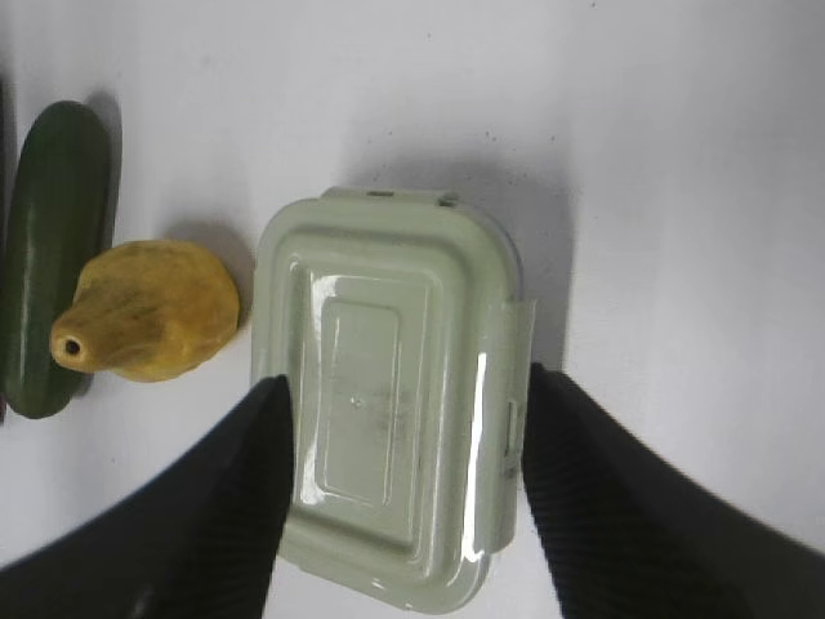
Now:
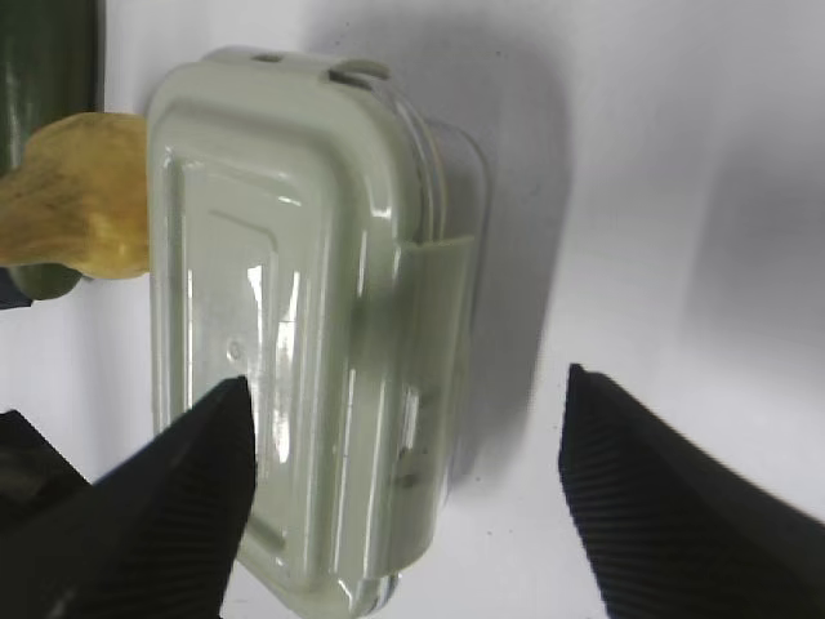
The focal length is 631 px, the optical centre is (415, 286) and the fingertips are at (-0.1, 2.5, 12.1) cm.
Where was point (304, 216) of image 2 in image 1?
[432, 294]
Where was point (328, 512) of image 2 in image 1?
[453, 507]
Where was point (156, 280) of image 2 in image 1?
[272, 360]
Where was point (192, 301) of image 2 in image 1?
[311, 370]
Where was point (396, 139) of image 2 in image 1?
[495, 238]
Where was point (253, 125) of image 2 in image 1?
[382, 237]
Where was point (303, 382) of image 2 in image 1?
[432, 411]
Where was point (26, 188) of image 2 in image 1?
[113, 305]
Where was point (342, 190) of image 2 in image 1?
[464, 273]
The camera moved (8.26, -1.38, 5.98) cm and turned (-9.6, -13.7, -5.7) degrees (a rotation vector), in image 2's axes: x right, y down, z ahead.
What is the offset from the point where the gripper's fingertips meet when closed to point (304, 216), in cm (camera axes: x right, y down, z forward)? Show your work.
In image 1: (432, 294)
Lens distortion: small
Without the rotation = (432, 294) rotated by (9.6, 13.7, 5.7) degrees = (593, 195)
Parallax in x = 593 − 304 = 289 px
Pixels from centre = 593 − 415 = 178 px
Depth = (focal length × move right − pixels from centre × move ahead) ÷ parallax = (631 × 8.26 − 178 × 5.98) ÷ 289 = (5212.06 − 1064.44) ÷ 289 = 4147.62 ÷ 289 = 14.4 cm
Right of the camera = (x − centre x) × depth ÷ focal length = (304 − 415) × 14.4 ÷ 631 = -2.5 cm
Down from the camera = (y − centre y) × depth ÷ focal length = (216 − 286) × 14.4 ÷ 631 = -1.6 cm
Offset = (right, down, depth) − fingertips = (-2.5, -1.6, 14.4) − (-0.1, 2.5, 12.1) = (-2.4, -4.1, 2.3) cm
Between the fingers? no
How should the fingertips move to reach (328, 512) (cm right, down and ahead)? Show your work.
In image 1: (453, 507)
Lens distortion: small
Without the rotation = (453, 507) rotated by (9.6, 13.7, 5.7) degrees = (587, 410)
Parallax in x = 587 − 328 = 259 px
Pixels from centre = 587 − 415 = 172 px
Depth = (focal length × move right − pixels from centre × move ahead) ÷ parallax = (631 × 8.26 − 172 × 5.98) ÷ 259 = (5212.06 − 1028.56) ÷ 259 = 4183.5 ÷ 259 = 16.2 cm
Right of the camera = (x − centre x) × depth ÷ focal length = (328 − 415) × 16.2 ÷ 631 = -2.2 cm
Down from the camera = (y − centre y) × depth ÷ focal length = (512 − 286) × 16.2 ÷ 631 = 5.8 cm
Offset = (right, down, depth) − fingertips = (-2.2, 5.8, 16.2) − (-0.1, 2.5, 12.1) = (-2.1, 3.3, 4.1) cm
Between the fingers? no
